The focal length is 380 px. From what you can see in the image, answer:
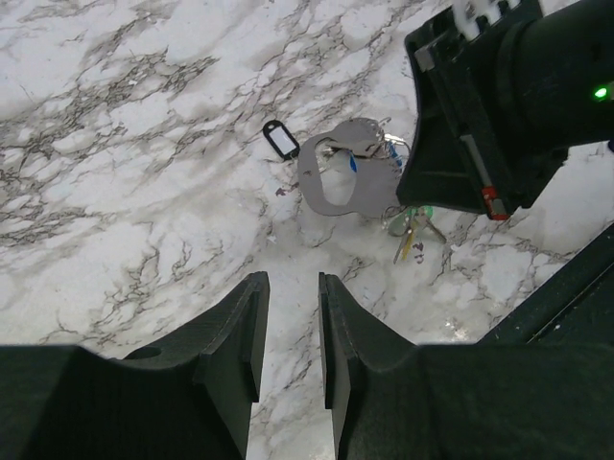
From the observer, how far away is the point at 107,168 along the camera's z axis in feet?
1.151

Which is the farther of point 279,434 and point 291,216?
point 291,216

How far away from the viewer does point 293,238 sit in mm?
338

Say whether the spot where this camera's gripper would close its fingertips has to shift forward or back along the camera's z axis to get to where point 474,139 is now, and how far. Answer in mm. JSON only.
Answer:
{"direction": "forward", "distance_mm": 20}

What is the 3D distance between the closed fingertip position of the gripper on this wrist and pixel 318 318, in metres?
0.176

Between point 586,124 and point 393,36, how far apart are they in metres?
0.335

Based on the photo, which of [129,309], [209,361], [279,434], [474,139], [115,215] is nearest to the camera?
[209,361]

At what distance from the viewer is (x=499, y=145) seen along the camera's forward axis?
0.163 meters

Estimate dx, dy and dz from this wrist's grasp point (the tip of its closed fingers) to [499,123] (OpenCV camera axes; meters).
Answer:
(0.089, -0.067, 0.013)

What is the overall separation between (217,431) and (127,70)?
0.418 meters

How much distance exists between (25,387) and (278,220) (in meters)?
0.312

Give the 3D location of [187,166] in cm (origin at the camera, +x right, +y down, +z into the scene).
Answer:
(-11.6, -6.5, 35.6)

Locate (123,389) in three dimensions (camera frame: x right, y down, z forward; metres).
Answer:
(-0.021, 0.018, 0.042)

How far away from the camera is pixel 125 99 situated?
1.238 ft

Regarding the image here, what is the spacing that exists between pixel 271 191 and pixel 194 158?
0.267 ft

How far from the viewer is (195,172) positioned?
35.4cm

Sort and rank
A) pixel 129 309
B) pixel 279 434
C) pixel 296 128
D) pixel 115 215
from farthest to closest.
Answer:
pixel 296 128 > pixel 115 215 > pixel 129 309 > pixel 279 434

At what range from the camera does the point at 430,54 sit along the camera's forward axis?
0.152 metres

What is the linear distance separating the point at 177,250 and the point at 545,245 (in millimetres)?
337

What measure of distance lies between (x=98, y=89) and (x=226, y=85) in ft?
0.426

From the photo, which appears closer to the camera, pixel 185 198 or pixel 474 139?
pixel 474 139

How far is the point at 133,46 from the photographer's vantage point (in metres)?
0.399

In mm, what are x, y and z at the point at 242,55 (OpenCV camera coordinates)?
(-73, -194, 403)

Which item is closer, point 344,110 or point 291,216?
point 291,216

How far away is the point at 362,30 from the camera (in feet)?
1.391

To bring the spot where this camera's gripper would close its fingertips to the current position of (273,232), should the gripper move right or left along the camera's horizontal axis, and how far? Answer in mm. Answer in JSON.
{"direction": "left", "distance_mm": 26}

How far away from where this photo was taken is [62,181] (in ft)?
1.129
